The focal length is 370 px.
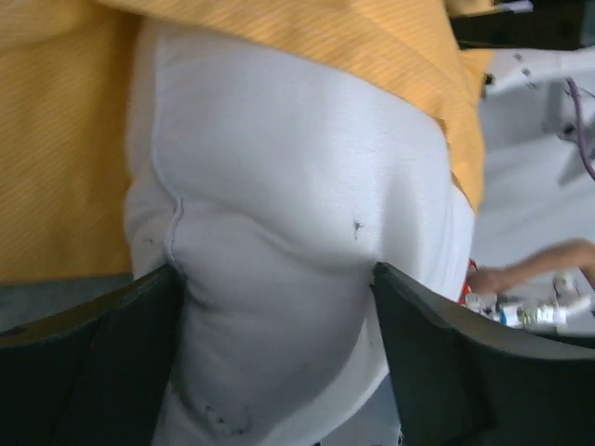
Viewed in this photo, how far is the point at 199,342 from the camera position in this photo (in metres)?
0.134

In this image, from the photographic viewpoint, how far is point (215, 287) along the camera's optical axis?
0.413 ft

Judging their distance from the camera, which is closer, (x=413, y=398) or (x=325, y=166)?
(x=413, y=398)

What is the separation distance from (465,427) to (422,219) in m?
0.094

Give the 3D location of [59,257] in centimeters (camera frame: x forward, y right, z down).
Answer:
(15.6, -10.2, 1.4)

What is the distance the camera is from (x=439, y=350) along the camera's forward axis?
0.262 ft

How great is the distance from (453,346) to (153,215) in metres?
0.104

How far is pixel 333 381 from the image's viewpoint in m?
0.146

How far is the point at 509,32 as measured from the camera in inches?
7.66

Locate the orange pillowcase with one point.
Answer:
(56, 139)

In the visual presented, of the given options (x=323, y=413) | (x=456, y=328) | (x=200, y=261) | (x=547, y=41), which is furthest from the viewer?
(x=547, y=41)

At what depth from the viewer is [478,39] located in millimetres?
206

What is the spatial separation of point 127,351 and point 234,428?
0.067 m

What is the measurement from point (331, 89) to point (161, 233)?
3.05 inches

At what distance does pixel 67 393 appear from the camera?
0.070 m

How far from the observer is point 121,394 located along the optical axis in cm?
9.1

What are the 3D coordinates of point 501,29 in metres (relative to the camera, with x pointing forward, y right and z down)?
(0.196, 0.112, -0.107)

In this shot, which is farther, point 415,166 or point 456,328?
point 415,166

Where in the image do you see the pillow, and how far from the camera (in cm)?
[289,158], 12.4 cm
